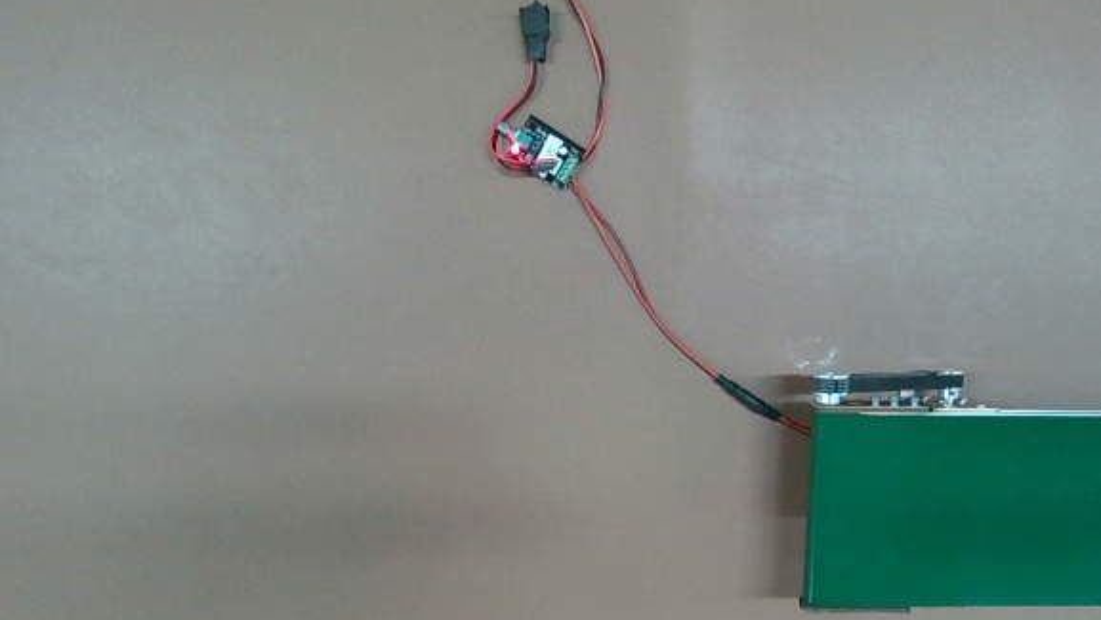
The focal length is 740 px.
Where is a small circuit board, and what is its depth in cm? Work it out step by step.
Position in the image: (554, 153)
Opposite edges: (515, 133), (573, 171)
Size in the image = √((573 - 515)² + (171 - 133)²) = 69 px
Physical size ≈ 5.0 cm
Distance from the camera = focal length · physical size / size in the image = 740 · 5.0 / 69 = 53.6 cm
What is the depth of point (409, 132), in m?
0.556
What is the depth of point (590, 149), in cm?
55.9
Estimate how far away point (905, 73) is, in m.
0.551
